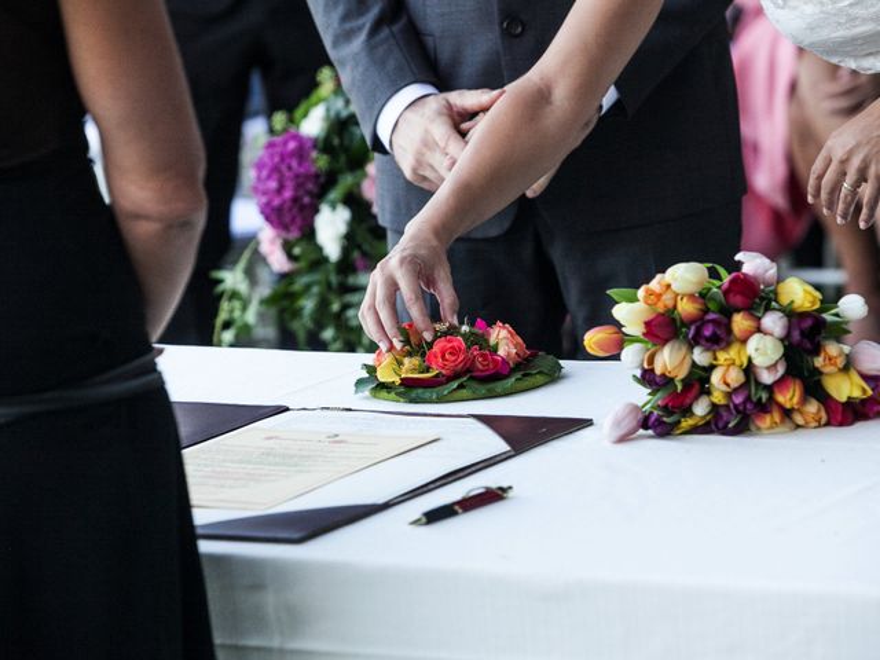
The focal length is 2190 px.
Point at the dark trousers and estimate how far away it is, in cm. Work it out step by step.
Location: (574, 270)
Edges: (431, 300), (739, 234)
Span in pixels = √((739 - 431)² + (300 - 234)²) = 315 px
Actual span ≈ 50.0 cm
Depth = focal length × actual span / span in pixels = 2190 × 50.0 / 315 = 347.6 cm
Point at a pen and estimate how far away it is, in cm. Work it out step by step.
Location: (464, 503)
Edges: (410, 523), (512, 487)
Span in pixels = √((512 - 410)² + (523 - 487)²) = 108 px
Actual span ≈ 12.0 cm
Depth = focal length × actual span / span in pixels = 2190 × 12.0 / 108 = 243.3 cm
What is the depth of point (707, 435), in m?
2.688
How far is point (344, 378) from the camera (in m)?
3.103
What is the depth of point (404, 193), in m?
3.524
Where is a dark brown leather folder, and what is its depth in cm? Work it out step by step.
Location: (345, 516)
Edges: (202, 538), (590, 420)
Span in pixels = √((590 - 202)² + (538 - 420)²) = 406 px
Actual span ≈ 44.7 cm
Depth = focal length × actual span / span in pixels = 2190 × 44.7 / 406 = 241.1 cm
